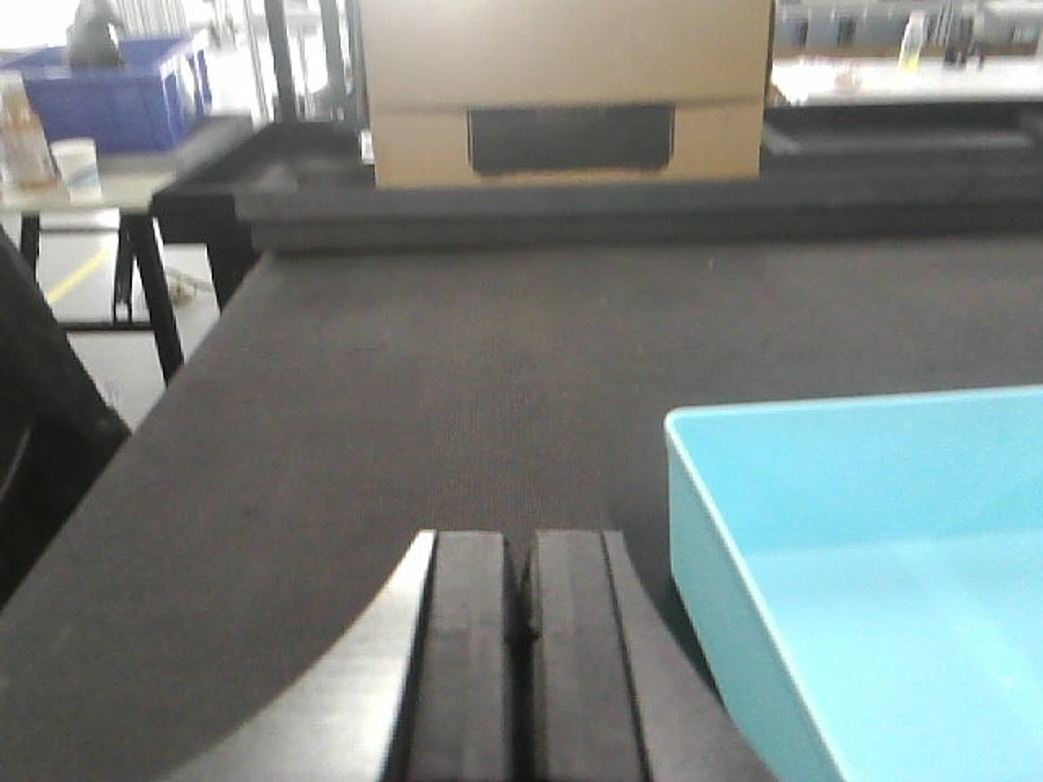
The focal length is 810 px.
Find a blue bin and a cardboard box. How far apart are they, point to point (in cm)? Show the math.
Blue bin: pixel (856, 538), depth ≈ 49.4 cm
Cardboard box: pixel (458, 69), depth ≈ 90.7 cm
Offset in the image plane ≈ 50.6 cm
Depth offset = 90.7 − 49.4 = 41.3 cm
Straight-line distance = √(offset in the image plane² + depth offset²) = √(50.6² + 41.3²) = 65.3 cm
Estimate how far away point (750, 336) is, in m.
0.759
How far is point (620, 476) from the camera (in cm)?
57.0
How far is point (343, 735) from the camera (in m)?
0.072
